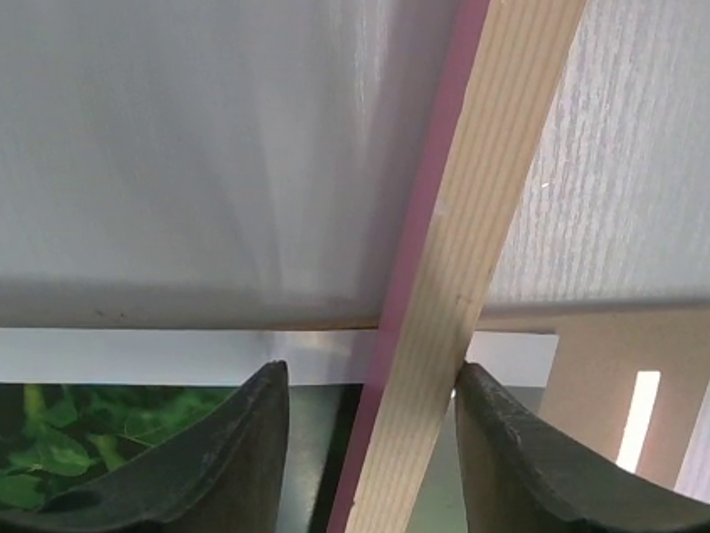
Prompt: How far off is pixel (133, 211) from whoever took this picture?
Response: About 0.137 metres

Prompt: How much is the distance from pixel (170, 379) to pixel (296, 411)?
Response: About 0.031 metres

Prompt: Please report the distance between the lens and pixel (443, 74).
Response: About 0.127 metres

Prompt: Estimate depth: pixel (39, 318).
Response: About 0.146 metres

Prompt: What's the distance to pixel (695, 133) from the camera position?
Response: About 0.137 metres

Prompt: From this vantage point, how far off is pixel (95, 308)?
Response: About 0.146 metres

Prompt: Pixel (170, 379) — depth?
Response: About 0.153 metres

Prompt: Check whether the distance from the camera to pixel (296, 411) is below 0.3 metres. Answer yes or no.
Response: Yes

